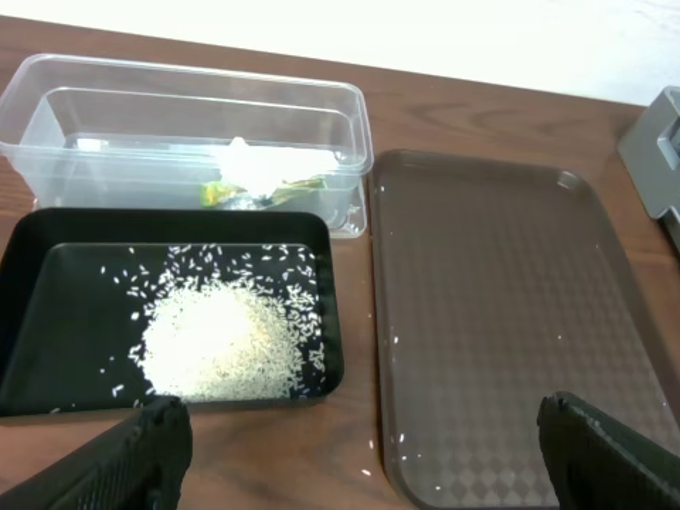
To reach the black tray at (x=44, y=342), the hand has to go left.
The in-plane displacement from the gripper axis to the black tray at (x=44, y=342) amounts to 10.2 inches to the left and 6.1 inches down.
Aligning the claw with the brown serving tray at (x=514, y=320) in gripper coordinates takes 6.1 inches to the right and 7.5 inches down.
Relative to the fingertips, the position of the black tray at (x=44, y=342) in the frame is higher.
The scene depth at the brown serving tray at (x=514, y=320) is 18.3 inches.
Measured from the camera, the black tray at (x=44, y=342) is 14.7 inches away.
